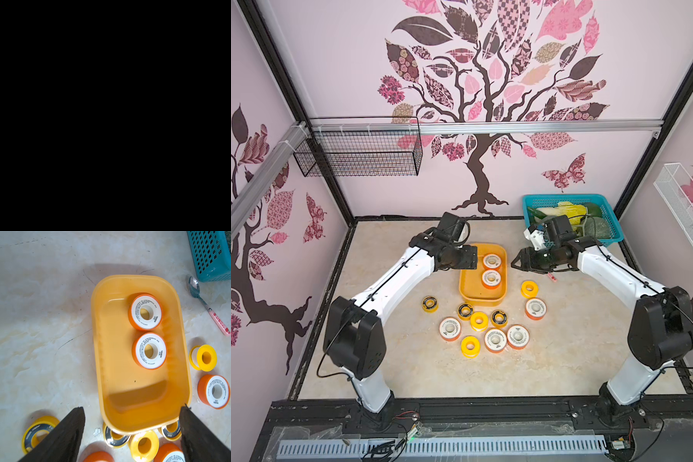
TCP lateral offset to the pink handle at 219,322 (centimetres; positive means left): -23.1
measured depth of the pink handle at 219,322 (centimetres): 32.9
